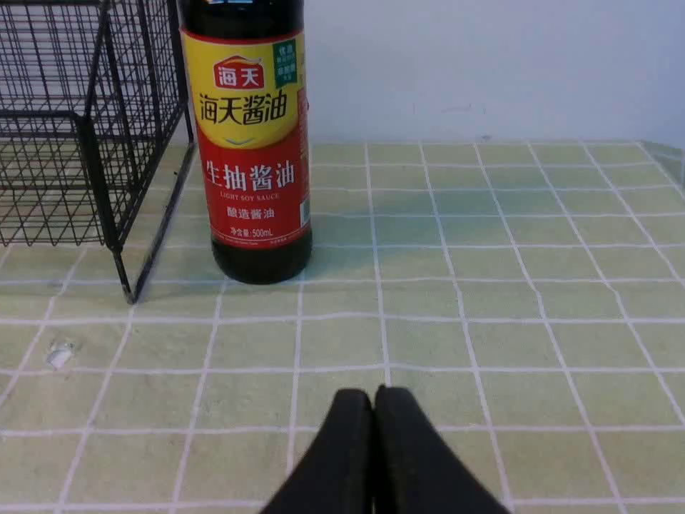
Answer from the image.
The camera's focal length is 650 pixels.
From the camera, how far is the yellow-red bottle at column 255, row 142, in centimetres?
Approximately 33.5 centimetres.
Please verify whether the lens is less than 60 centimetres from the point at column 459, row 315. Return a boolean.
true
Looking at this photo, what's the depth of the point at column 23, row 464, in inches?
Around 11.6 inches.
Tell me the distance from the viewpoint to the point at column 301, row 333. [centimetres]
Its depth is about 36.6 centimetres.
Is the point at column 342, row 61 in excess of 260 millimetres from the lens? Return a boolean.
true
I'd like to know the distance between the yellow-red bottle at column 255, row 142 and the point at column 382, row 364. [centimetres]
About 13.4 centimetres, straight-line.
